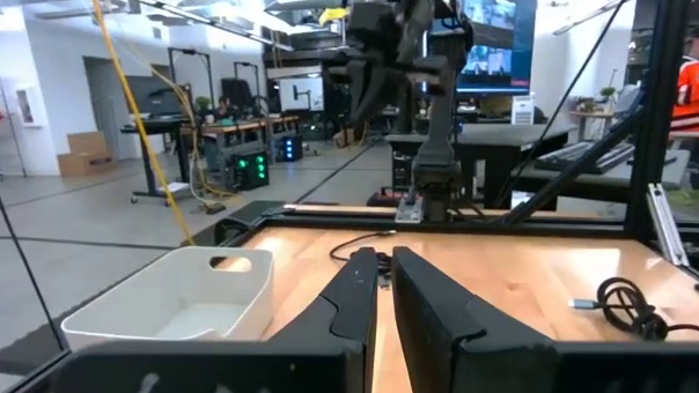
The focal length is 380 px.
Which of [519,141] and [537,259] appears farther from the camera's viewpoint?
[519,141]

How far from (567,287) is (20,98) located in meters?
6.799

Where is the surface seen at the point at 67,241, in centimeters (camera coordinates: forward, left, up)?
(332.3, 253.2, -40.1)

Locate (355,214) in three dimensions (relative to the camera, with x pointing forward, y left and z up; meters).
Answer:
(0.832, -0.014, -0.040)

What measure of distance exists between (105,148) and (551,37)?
613.4cm

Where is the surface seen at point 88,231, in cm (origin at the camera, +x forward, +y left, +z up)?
(352.7, 248.5, -33.7)

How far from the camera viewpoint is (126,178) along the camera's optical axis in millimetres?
5535

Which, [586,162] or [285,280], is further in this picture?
[586,162]

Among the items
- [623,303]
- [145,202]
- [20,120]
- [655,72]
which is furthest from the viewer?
[20,120]

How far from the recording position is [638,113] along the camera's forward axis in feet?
2.096

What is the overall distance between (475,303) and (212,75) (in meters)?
5.958

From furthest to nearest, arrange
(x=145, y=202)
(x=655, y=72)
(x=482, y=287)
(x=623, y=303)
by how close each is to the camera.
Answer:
(x=145, y=202) → (x=655, y=72) → (x=482, y=287) → (x=623, y=303)

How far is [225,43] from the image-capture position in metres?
5.609

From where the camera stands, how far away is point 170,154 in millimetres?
5270

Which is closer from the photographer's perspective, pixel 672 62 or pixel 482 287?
pixel 482 287

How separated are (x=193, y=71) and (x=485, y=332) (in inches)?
237.66

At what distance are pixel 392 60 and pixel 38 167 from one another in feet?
21.823

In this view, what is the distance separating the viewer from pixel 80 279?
2556 millimetres

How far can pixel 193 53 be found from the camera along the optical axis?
517.0 centimetres

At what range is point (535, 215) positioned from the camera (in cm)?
77.9

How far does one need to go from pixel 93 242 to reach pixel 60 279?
2.528 ft

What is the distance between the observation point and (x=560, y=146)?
50.67 inches

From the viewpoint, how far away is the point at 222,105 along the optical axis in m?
4.810
